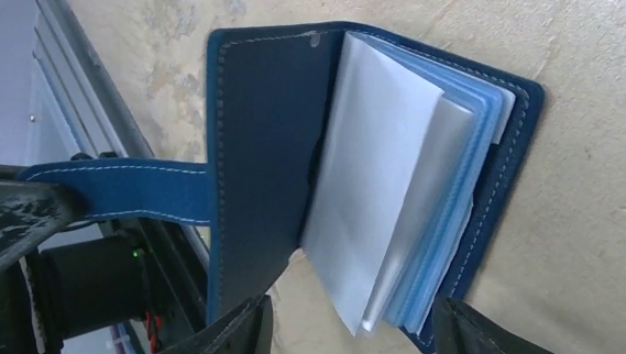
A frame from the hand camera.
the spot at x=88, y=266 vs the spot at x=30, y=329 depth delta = 1.7 in
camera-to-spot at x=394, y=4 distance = 7.0 in
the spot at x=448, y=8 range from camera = 6.3 in
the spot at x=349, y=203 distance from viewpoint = 6.8 in
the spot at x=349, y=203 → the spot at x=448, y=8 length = 3.0 in
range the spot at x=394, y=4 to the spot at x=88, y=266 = 10.5 in
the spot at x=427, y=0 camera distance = 6.5 in
